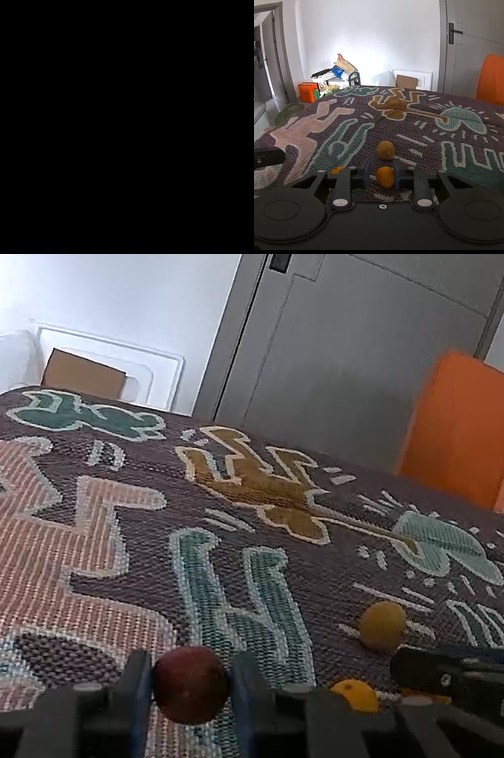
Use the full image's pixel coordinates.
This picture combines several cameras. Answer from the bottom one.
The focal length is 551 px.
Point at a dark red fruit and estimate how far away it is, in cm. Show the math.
Position in the image: (190, 685)
Edges: (191, 646), (191, 725)
Apparent size = 725 − 646 = 79 px
True size ≈ 2.0 cm
Distance from the camera = focal length × true size ÷ apparent size = 551 × 2.0 ÷ 79 = 13.9 cm
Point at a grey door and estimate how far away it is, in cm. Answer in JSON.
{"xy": [392, 255], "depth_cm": 147.9}
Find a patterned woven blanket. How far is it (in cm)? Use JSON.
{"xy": [24, 557], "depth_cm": 25.8}
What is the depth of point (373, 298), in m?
1.55
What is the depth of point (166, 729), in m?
0.20
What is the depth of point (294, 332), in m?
1.61
